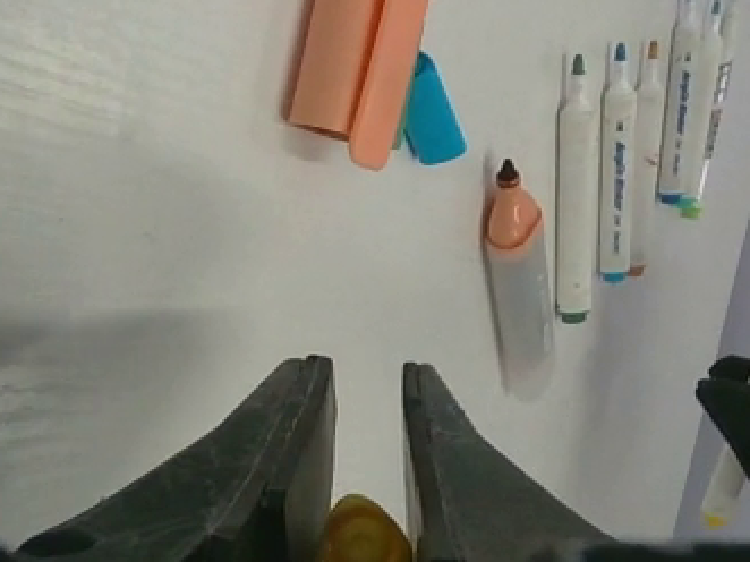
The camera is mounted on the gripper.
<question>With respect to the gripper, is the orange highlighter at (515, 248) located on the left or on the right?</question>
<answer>Easy: right.</answer>
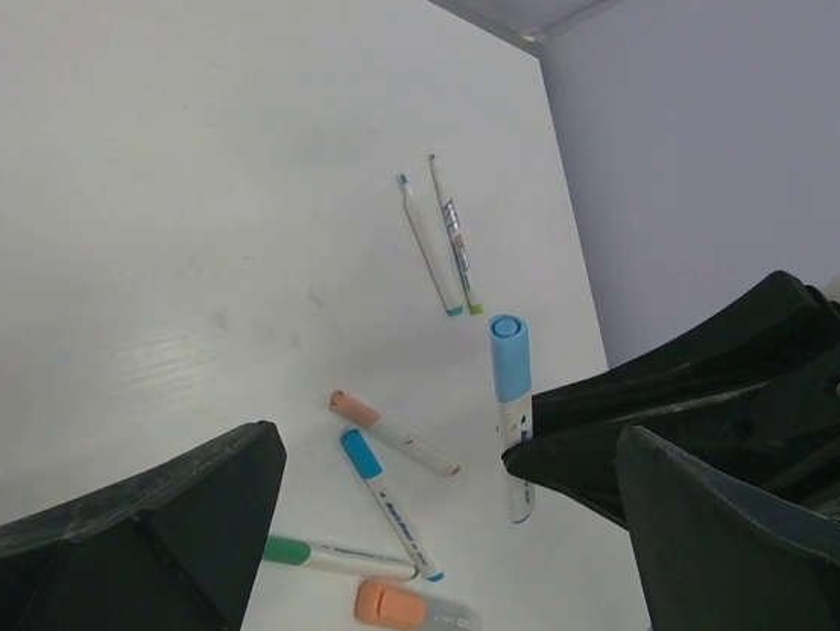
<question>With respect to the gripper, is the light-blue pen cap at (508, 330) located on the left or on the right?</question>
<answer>Easy: right.</answer>
